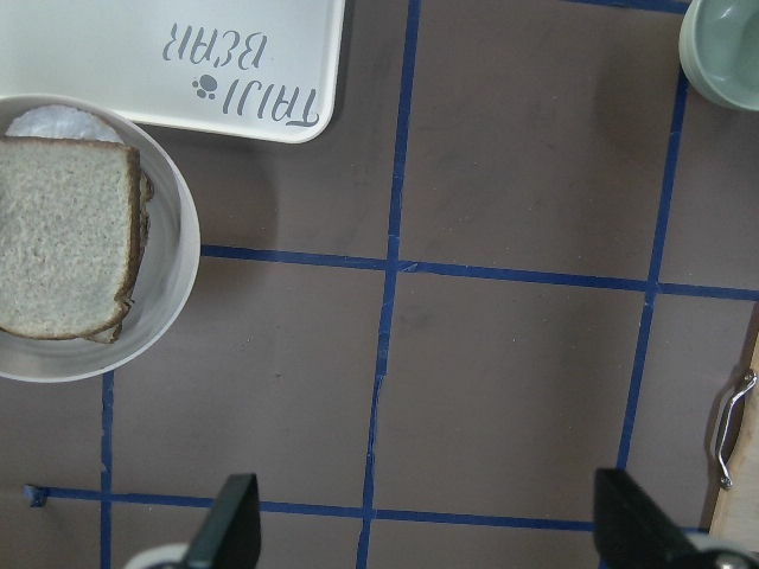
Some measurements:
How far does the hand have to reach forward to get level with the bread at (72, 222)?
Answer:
approximately 20.9 cm
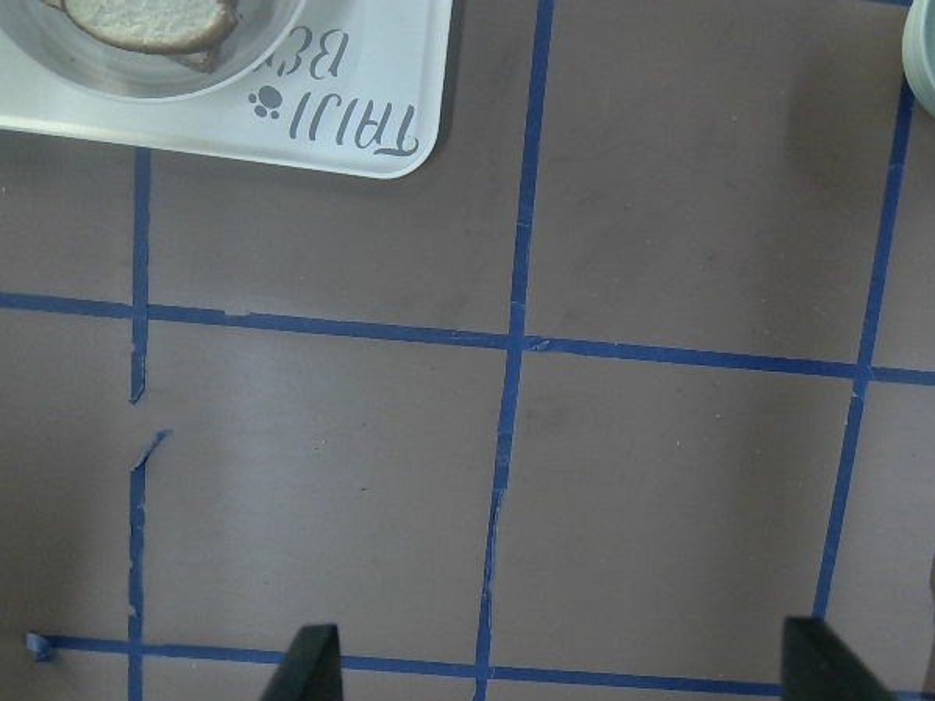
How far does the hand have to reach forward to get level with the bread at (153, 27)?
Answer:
approximately 27.3 cm
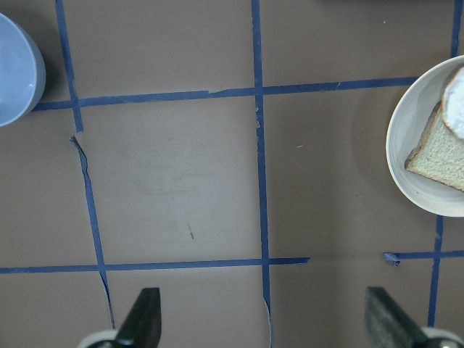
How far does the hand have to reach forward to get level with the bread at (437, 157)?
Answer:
approximately 26.9 cm
